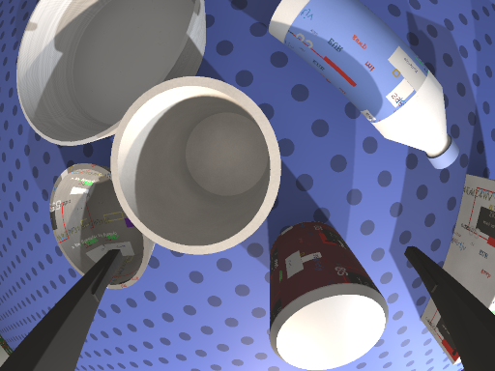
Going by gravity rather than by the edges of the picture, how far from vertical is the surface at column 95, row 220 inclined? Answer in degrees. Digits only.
90
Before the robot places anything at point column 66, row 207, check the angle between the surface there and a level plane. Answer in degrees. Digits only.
76
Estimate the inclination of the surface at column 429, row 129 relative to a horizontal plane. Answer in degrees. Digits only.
39
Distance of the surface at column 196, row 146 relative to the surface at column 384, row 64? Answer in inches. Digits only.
6.3
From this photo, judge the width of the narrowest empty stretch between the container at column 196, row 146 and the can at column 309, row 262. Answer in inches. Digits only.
1.8
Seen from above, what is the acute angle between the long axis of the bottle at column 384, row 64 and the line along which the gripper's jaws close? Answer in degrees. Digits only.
40
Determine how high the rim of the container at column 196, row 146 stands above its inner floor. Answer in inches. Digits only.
4.1
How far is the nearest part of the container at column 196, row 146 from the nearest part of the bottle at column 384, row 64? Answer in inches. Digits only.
2.3
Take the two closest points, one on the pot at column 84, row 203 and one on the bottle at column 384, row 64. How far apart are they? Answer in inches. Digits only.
6.4
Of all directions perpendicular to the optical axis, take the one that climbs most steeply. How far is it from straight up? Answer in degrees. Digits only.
78
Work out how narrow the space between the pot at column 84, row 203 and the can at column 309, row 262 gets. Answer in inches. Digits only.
3.9
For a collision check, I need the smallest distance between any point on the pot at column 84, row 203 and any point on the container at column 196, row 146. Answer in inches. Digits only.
1.2
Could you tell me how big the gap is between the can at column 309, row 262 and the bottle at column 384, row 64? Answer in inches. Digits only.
3.5
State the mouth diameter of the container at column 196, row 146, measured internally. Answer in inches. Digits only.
2.9
